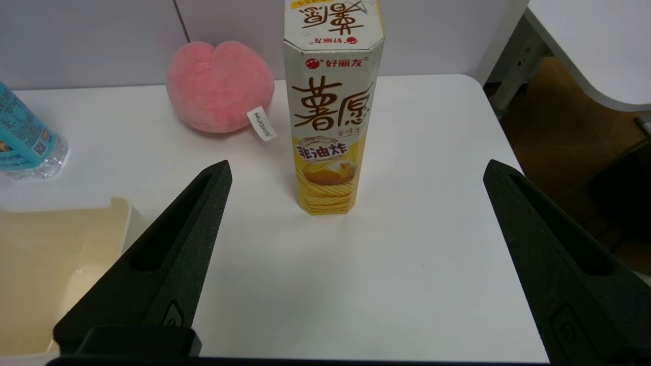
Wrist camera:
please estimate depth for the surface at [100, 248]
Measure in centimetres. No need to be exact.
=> 29 centimetres
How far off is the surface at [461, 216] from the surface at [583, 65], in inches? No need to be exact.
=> 15 inches
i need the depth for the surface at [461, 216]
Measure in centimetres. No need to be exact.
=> 37 centimetres
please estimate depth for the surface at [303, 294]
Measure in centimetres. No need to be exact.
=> 32 centimetres
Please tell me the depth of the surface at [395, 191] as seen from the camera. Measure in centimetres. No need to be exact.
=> 38 centimetres
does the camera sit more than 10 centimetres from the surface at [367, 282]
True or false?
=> true
